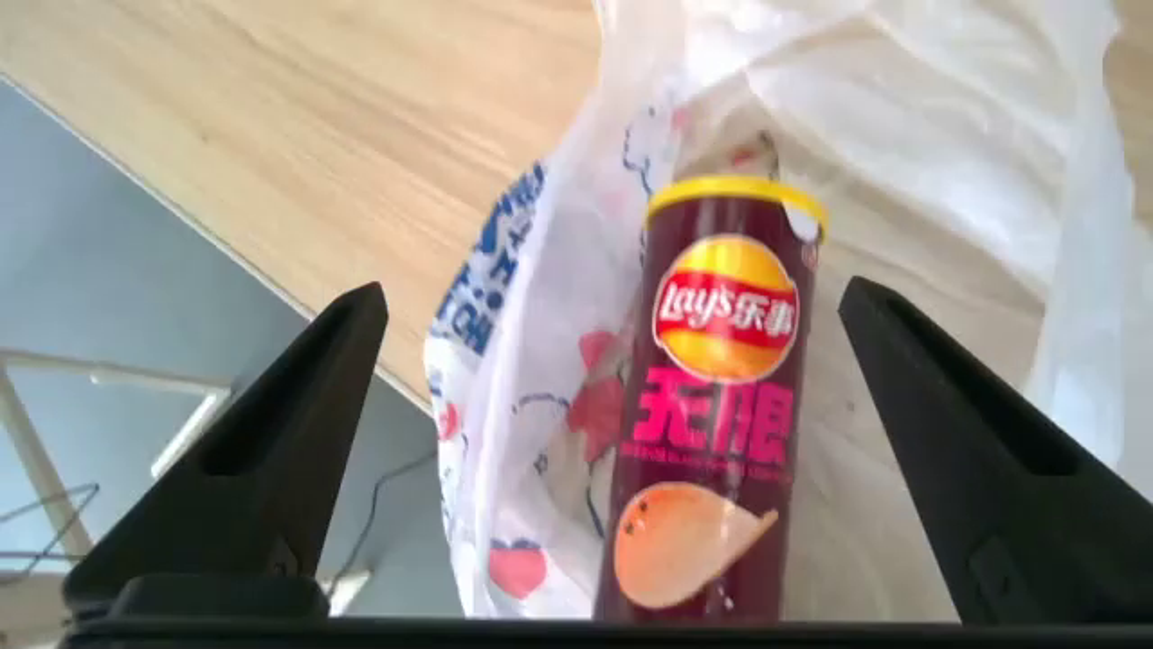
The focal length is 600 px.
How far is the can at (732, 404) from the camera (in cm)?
19.6
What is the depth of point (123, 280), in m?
1.688
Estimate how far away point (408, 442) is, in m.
1.289
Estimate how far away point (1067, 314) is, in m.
0.143
